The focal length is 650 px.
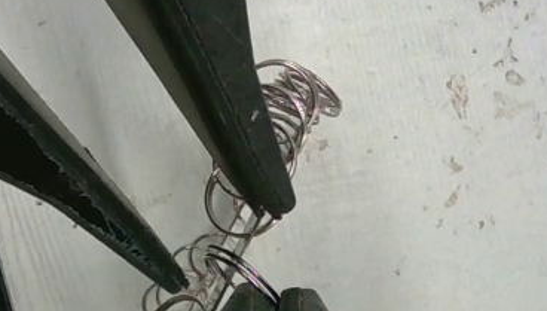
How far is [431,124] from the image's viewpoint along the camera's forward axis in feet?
1.04

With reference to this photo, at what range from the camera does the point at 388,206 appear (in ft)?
1.02

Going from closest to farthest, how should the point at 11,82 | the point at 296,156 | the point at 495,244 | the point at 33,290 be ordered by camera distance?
the point at 11,82 → the point at 33,290 → the point at 296,156 → the point at 495,244

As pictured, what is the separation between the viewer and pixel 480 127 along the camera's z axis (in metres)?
0.32

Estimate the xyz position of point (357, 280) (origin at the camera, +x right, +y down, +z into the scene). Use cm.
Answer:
(4.1, 6.0, 30.6)

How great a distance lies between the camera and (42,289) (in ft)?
0.91

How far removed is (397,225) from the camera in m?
0.31

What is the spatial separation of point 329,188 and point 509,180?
0.313ft

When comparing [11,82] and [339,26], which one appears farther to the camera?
[339,26]

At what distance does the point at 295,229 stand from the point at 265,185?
0.572ft

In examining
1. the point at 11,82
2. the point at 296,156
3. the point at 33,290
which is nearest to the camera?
the point at 11,82

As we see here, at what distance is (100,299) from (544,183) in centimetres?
22.7

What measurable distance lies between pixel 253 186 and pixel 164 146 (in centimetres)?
17.0

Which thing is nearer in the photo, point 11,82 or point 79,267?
point 11,82

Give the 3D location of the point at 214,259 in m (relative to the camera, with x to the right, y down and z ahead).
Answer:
(-0.026, 0.047, 0.289)

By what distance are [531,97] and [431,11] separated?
0.07m

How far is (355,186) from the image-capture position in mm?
308

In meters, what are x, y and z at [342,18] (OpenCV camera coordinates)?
(0.033, -0.064, 0.313)

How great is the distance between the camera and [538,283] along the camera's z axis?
325 mm

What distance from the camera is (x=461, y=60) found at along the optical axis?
32.4 centimetres

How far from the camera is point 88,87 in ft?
0.94

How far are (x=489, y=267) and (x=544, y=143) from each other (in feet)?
0.23

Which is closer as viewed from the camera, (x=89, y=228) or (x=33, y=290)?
(x=89, y=228)
